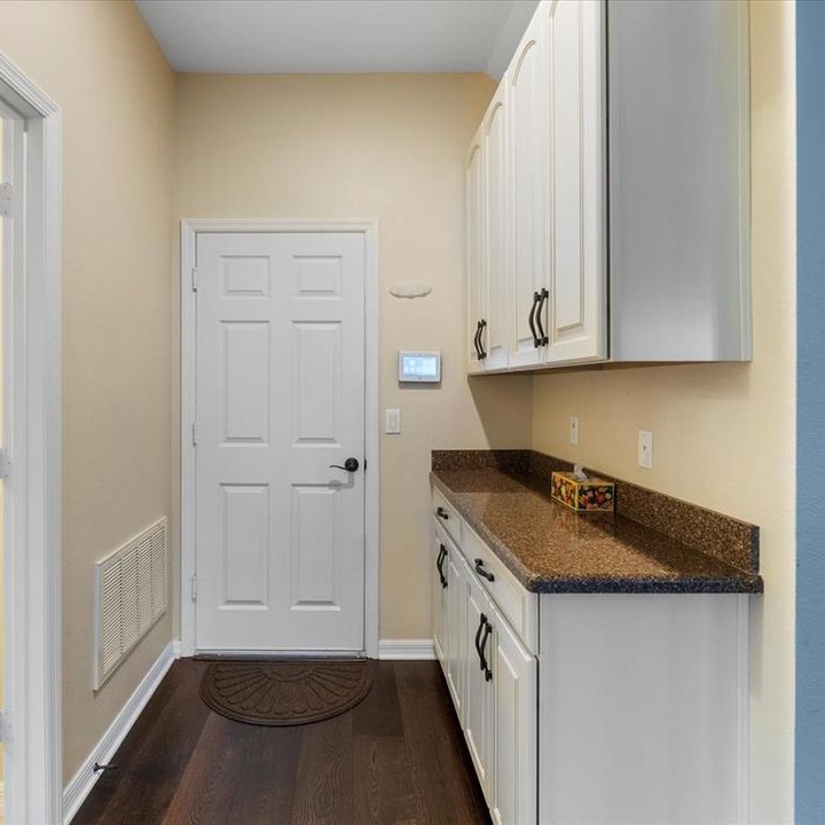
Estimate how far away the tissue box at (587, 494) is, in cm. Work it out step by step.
Edge pixels: (550, 489), (616, 495)
Real size ≈ 22.7 cm
Size in the image = √((616 − 550)² + (495 − 489)²) = 66 px
Focal length ≈ 540 px
Distance = focal length × real size ÷ size in the image = 540 × 22.7 ÷ 66 = 185.7 cm
